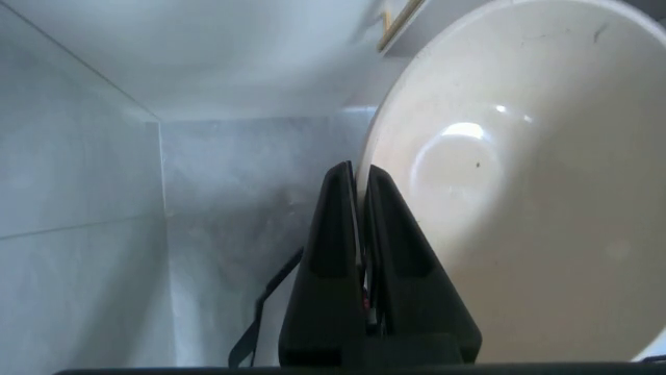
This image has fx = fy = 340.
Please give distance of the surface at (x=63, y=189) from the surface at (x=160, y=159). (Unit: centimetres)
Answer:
~41.9 centimetres
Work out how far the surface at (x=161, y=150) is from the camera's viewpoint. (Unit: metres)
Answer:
~0.849 metres
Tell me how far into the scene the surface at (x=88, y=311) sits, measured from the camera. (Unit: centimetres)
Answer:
~49.3 centimetres
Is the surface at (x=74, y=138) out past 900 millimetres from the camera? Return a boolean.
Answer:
False
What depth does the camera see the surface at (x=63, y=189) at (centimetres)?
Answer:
~44.2 centimetres
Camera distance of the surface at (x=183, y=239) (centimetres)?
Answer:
~87.2 centimetres
